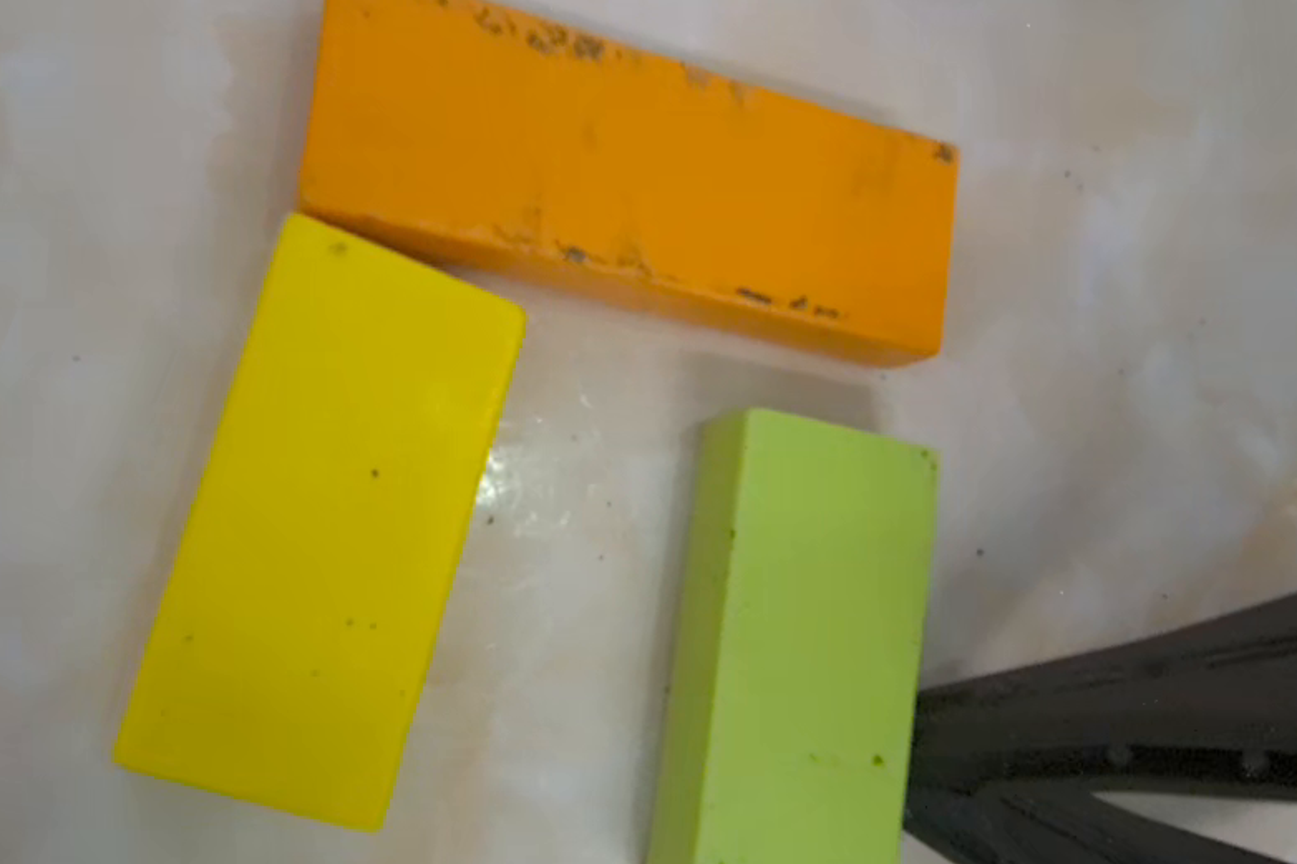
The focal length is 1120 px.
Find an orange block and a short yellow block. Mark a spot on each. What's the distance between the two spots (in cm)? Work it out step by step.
Orange block: pixel (632, 158), depth ≈ 13.8 cm
Short yellow block: pixel (325, 531), depth ≈ 12.5 cm
Difference across the image ≈ 5.6 cm
Depth difference = 13.8 − 12.5 = 1.3 cm
Distance = √(difference across the image² + depth difference²) = √(5.6² + 1.3²) = 5.7 cm
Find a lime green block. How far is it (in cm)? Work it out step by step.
Position in the image: (798, 669)
Edge pixels: (671, 653), (918, 684)
Apparent size = √((918 − 671)² + (684 − 653)²) = 249 px
Physical size ≈ 3.3 cm
Depth = focal length × physical size / apparent size = 1120 × 3.3 / 249 = 14.8 cm
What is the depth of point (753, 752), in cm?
13.9
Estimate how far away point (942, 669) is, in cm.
16.5
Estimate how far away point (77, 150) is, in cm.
13.2
